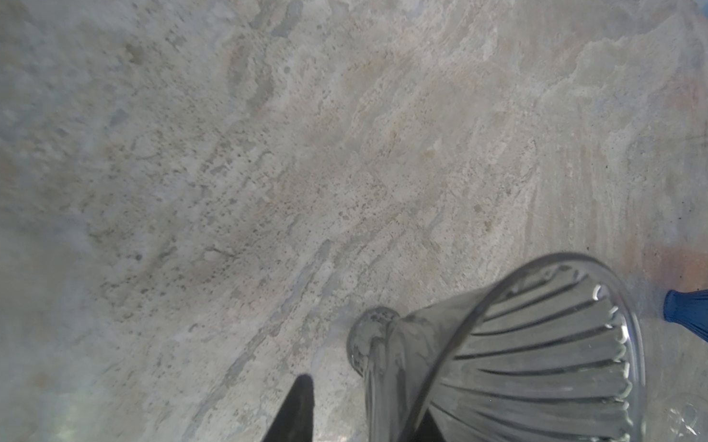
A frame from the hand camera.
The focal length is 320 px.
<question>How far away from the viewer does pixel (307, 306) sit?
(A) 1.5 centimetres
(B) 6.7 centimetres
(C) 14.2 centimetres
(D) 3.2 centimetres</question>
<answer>(C) 14.2 centimetres</answer>
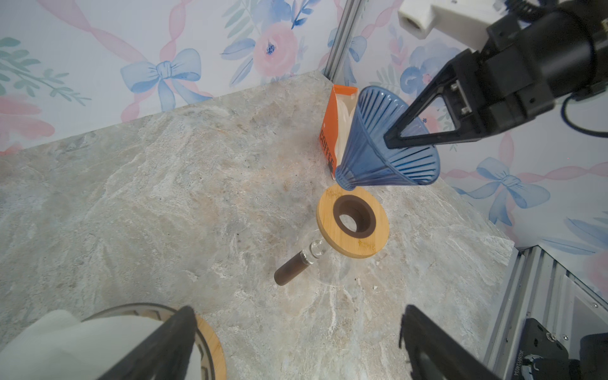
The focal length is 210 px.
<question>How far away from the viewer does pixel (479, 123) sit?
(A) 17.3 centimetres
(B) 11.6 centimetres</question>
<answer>(A) 17.3 centimetres</answer>
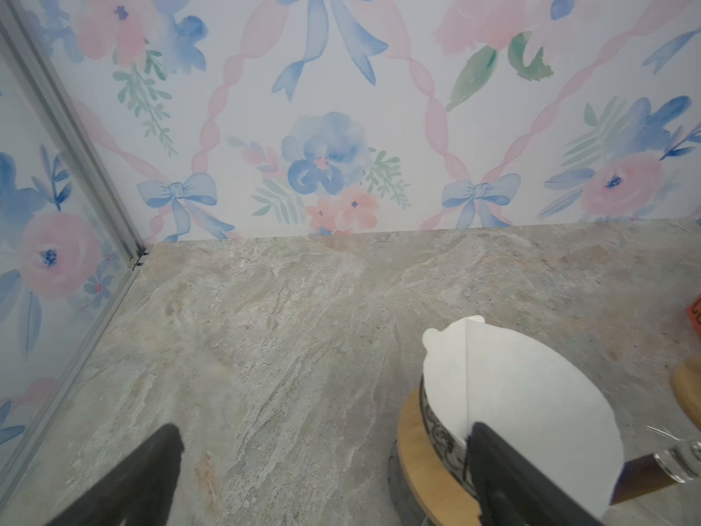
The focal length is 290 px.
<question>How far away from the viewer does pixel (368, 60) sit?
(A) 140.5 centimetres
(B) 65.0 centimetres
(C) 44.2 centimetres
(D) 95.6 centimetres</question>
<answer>(C) 44.2 centimetres</answer>
